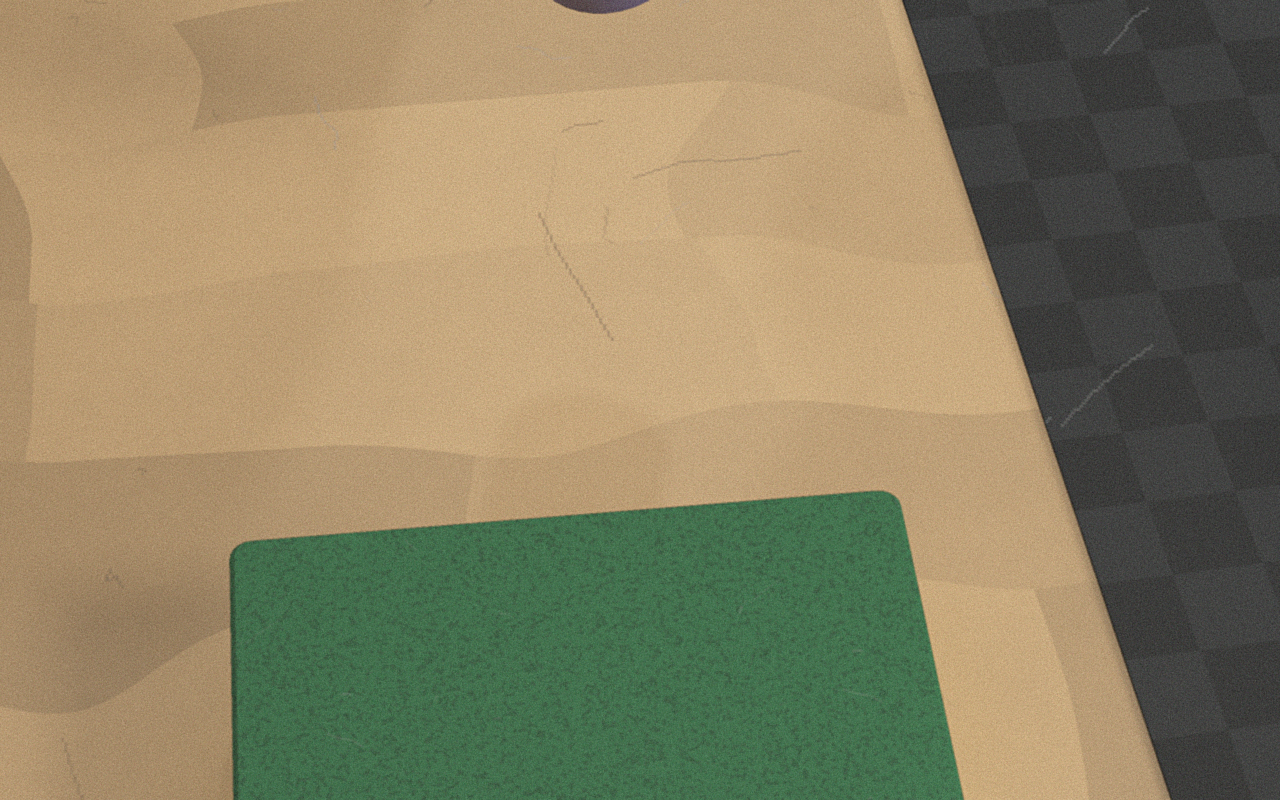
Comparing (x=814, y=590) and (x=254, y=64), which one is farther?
(x=254, y=64)

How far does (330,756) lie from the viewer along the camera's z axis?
1.445ft

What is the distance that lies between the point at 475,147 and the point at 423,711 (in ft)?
0.540

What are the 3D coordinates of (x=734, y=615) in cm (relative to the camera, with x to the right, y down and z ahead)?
(1.6, 3.5, 45.9)

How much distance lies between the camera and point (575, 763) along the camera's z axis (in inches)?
17.31

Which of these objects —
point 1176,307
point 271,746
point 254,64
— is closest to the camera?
point 271,746

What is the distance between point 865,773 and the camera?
1.440 ft

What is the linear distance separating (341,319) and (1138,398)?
0.506ft

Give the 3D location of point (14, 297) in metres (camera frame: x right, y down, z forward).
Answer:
(-0.123, -0.020, 0.547)

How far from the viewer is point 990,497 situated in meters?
0.517

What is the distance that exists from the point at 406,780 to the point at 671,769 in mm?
42

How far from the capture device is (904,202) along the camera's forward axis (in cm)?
56.6

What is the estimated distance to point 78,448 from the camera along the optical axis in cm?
52.3

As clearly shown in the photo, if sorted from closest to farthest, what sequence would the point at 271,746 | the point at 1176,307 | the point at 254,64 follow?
the point at 271,746 < the point at 1176,307 < the point at 254,64

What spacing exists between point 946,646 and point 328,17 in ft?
0.671

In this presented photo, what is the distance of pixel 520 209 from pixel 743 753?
0.524 ft

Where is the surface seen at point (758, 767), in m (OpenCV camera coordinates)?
(0.019, 0.058, 0.440)

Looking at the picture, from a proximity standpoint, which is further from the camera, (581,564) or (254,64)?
(254,64)

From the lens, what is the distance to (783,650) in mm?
454

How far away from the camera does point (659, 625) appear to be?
45.7 centimetres

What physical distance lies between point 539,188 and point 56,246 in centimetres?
9.7

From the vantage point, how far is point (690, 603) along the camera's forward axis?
1.510 feet
